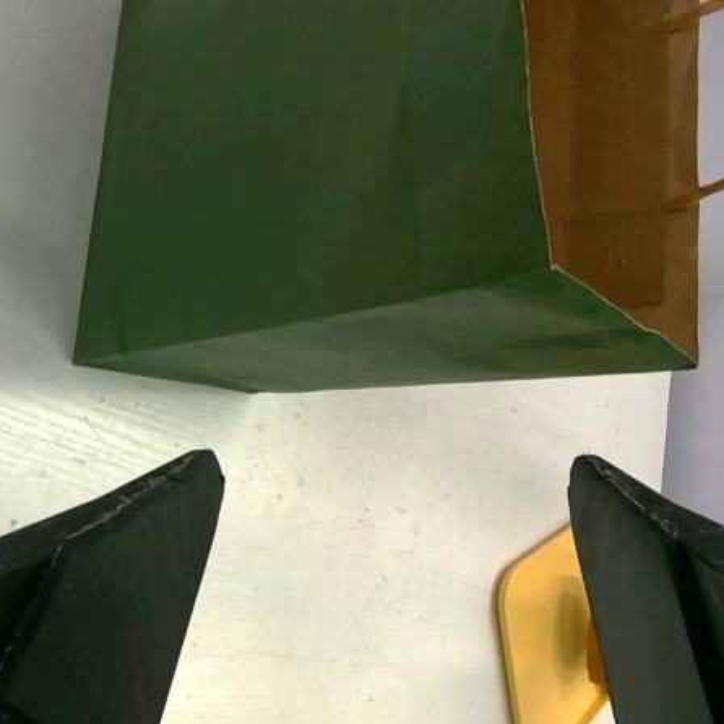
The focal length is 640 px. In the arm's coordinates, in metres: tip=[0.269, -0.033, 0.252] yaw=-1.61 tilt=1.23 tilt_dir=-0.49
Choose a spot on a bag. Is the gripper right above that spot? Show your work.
Bag: pixel (349, 198)
Going straight down, the gripper lands at: (14, 471)
Error right in the picture ~ 0.015 m
Error up in the picture ~ 0.080 m
Picture right, in the arm's axes = (cos(yaw), sin(yaw)) = (cos(-1.61), sin(-1.61)) = (-0.039, -0.999)
Picture up, in the arm's axes = (-sin(yaw), cos(yaw)) = (0.999, -0.039)
Move = error right * picture right + error up * picture up = 0.015 * (-0.039, -0.999) + 0.080 * (0.999, -0.039) = (0.079, -0.018) m
Target = tip + move = (0.269, -0.033) + (0.079, -0.018) = (0.348, -0.051) m
Distance to move = sqrt(0.079**2 + (-0.018)**2) = 0.081 m
Lined up (within 0.02 m)? 0.081 >= 0.02, so no
